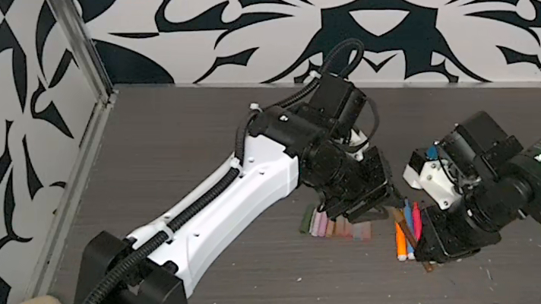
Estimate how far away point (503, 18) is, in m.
1.166
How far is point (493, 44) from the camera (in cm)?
120.6
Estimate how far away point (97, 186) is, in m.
1.080
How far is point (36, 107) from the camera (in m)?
1.033
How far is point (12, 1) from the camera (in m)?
0.967
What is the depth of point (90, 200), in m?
1.071
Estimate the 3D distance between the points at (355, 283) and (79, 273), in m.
0.539
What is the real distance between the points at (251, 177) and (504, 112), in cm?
81.9
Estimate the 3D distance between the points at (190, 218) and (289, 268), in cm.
48.5
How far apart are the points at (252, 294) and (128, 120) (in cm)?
52.3
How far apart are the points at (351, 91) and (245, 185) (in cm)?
20.1
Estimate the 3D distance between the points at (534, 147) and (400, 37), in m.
0.654
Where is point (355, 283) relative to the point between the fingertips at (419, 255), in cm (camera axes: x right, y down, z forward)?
-8.4, 8.1, 17.8
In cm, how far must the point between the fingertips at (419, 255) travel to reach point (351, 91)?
24.7
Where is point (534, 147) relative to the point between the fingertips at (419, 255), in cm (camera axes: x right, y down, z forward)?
9.3, -14.6, -19.9
